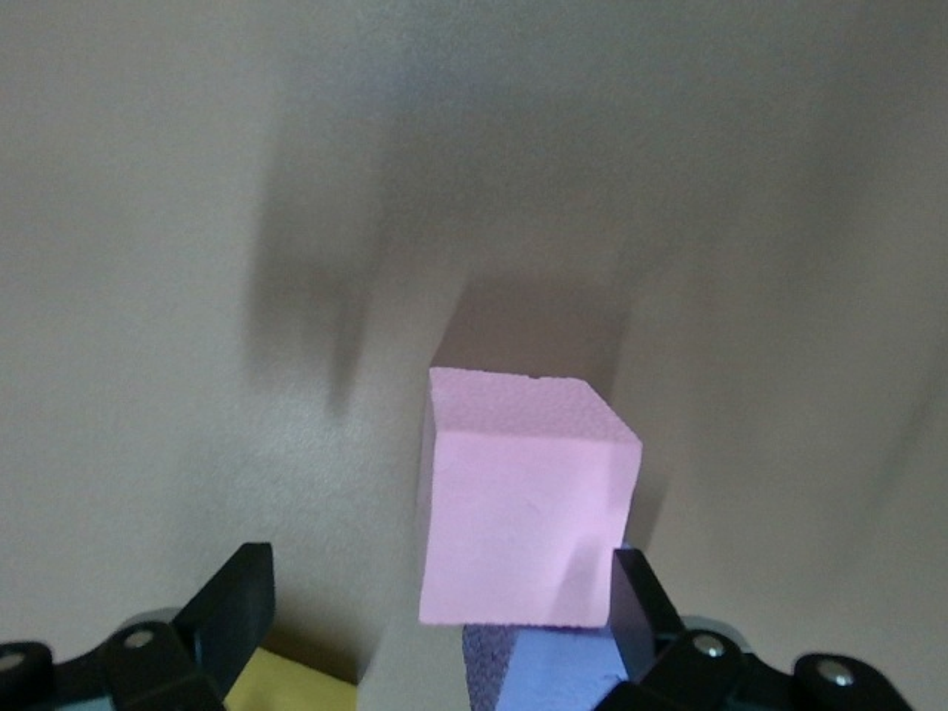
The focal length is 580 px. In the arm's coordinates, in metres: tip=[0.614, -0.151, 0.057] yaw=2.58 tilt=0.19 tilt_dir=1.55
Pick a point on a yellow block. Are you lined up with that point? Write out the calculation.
Yellow block: at (274, 682)
Spot straight below the gripper: (441, 566)
Gap right in the image ≈ -0.068 m
Gap up in the image ≈ -0.077 m
Image right, in the arm's axes = (cos(yaw), sin(yaw)) = (cos(2.58), sin(2.58)) = (-0.846, 0.533)
Image up, in the arm's axes = (-sin(yaw), cos(yaw)) = (-0.533, -0.846)
Move = gap right * image right + gap up * image up = -0.068 * (-0.846, 0.533) + (-0.077) * (-0.533, -0.846) = (0.099, 0.029) m
New position = tip + move = (0.614, -0.151) + (0.099, 0.029) = (0.713, -0.122) m
Distance to move = sqrt(0.099^2 + 0.029^2) = 0.103 m
Lined up (within 0.02 m)? 0.103 >= 0.02, so no
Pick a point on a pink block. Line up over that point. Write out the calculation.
Pink block: at (528, 459)
Spot straight below the gripper: (441, 566)
Gap right in the image ≈ 0.026 m
Gap up in the image ≈ 0.033 m
Image right, in the arm's axes = (cos(yaw), sin(yaw)) = (cos(2.58), sin(2.58)) = (-0.846, 0.533)
Image up, in the arm's axes = (-sin(yaw), cos(yaw)) = (-0.533, -0.846)
Move = gap right * image right + gap up * image up = 0.026 * (-0.846, 0.533) + 0.033 * (-0.533, -0.846) = (-0.040, -0.014) m
New position = tip + move = (0.614, -0.151) + (-0.040, -0.014) = (0.574, -0.165) m
Distance to move = sqrt((-0.040)^2 + (-0.014)^2) = 0.042 m
Lined up to begin with (within 0.02 m)? 0.042 >= 0.02, so no
